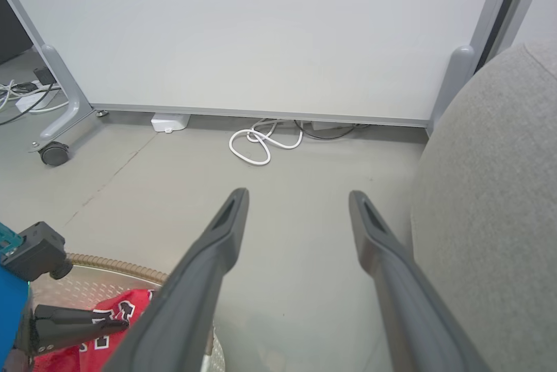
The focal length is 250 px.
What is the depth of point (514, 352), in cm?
12.3
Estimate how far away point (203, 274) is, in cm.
6.9
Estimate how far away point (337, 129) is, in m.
0.704
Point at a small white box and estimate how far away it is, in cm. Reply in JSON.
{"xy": [166, 122], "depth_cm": 72.0}
